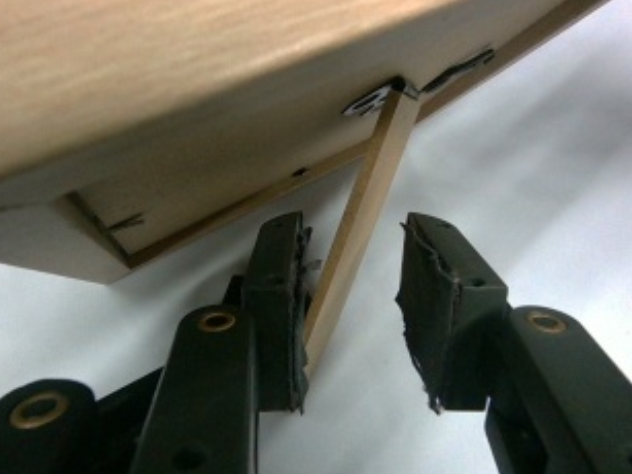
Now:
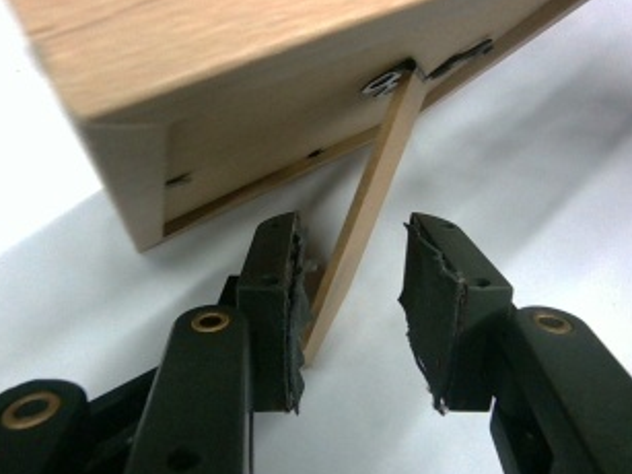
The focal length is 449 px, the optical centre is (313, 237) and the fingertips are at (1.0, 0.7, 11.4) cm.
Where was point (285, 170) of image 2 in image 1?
[267, 189]
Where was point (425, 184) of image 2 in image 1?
[417, 197]
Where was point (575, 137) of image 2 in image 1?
[575, 143]
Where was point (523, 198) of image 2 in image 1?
[521, 207]
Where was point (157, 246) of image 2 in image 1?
[125, 277]
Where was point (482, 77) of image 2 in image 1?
[482, 87]
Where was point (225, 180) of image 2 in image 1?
[190, 211]
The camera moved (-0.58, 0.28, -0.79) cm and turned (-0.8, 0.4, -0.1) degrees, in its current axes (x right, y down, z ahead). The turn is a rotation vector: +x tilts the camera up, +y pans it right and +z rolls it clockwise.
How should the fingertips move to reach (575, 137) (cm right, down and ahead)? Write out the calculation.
In image 1: (575, 143)
Lens distortion: small
With the camera's turn undone = (575, 143) rotated by (0.8, -0.4, 0.1) degrees = (572, 137)
Parallax in x = 572 - 575 = -3 px, too small to triangulate
Depth ~ 20.1 cm
Right of the camera ~ 11.9 cm
Down from the camera ~ -4.5 cm
From the fingertips = (right, down, depth) - fingertips = (11.9, -4.5, 20.1) - (1.0, 0.7, 11.4) = (10.9, -5.2, 8.7) cm
Would the fingertips close on that exact spot? no
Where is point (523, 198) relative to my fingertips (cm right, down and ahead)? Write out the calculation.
In image 1: (521, 207)
Lens distortion: small
With the camera's turn undone = (521, 207) rotated by (0.8, -0.4, 0.1) degrees = (517, 201)
Parallax in x = 517 - 523 = -6 px, too small to triangulate
Depth ~ 18.1 cm
Right of the camera = (x - centre x) * depth / focal length = (523 - 313) * 18.1 / 449 = 8.5 cm
Down from the camera = (y - centre y) * depth / focal length = (198 - 237) * 18.1 / 449 = -1.6 cm
From the fingertips = (right, down, depth) - fingertips = (8.5, -1.6, 18.1) - (1.0, 0.7, 11.4) = (7.5, -2.3, 6.7) cm
Would the fingertips close on that exact spot? no
